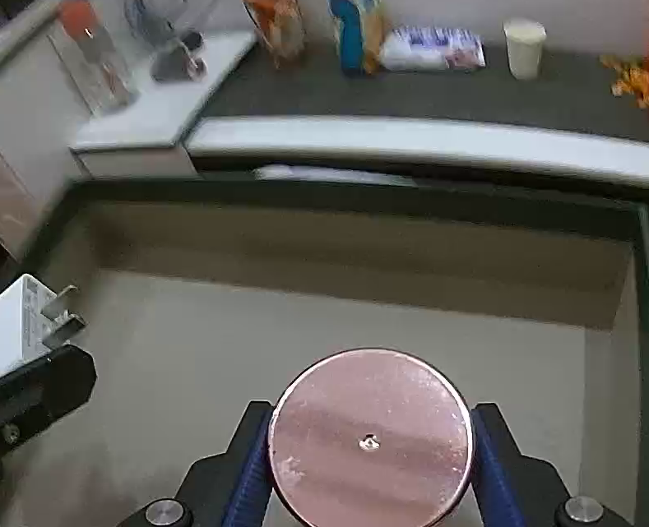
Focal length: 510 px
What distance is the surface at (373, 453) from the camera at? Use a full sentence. The surface at (373, 453) has a depth from the camera of 10.2 cm.
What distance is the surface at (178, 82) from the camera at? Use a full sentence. The surface at (178, 82) has a depth from the camera of 98.8 cm.
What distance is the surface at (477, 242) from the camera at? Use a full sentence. The surface at (477, 242) has a depth from the camera of 20.0 cm.
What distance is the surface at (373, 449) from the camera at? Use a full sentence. The surface at (373, 449) has a depth from the camera of 10.2 cm.
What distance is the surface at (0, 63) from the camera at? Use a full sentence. The surface at (0, 63) has a depth from the camera of 76.7 cm.
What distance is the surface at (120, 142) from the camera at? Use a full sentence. The surface at (120, 142) has a depth from the camera of 91.5 cm.
